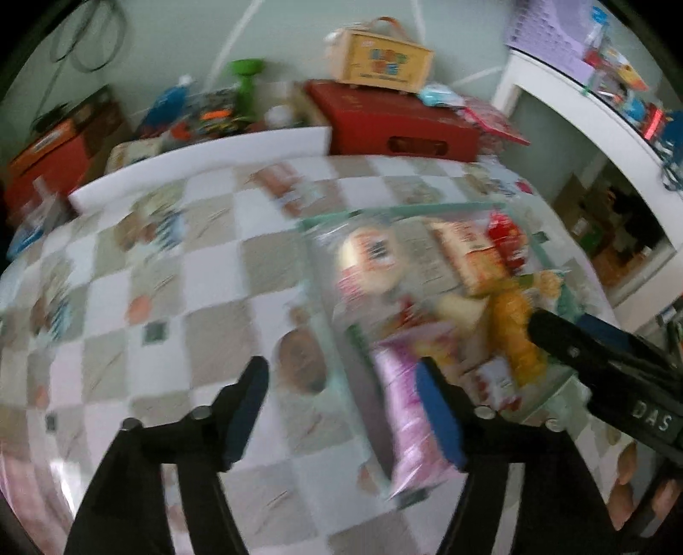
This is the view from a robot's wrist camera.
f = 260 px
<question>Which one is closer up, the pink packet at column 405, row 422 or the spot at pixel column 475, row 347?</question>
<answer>pink packet at column 405, row 422</answer>
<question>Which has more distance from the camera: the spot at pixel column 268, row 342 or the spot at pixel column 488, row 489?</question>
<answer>spot at pixel column 268, row 342</answer>
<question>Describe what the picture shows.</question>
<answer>A fisheye view shows black gripper fingers over a checkered tabletop with a container of packaged items on it, and assorted boxes and clutter along the back.</answer>
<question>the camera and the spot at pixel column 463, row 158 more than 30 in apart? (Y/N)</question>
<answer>N</answer>
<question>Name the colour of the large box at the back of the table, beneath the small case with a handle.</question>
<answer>The large box is red.</answer>
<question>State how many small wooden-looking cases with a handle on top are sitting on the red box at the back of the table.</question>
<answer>Just one.</answer>
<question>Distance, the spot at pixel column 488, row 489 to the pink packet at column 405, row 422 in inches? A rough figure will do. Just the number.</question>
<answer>4</answer>
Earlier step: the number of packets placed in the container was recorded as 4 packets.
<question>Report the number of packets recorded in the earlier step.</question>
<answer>The earlier step recorded 4 packets.</answer>
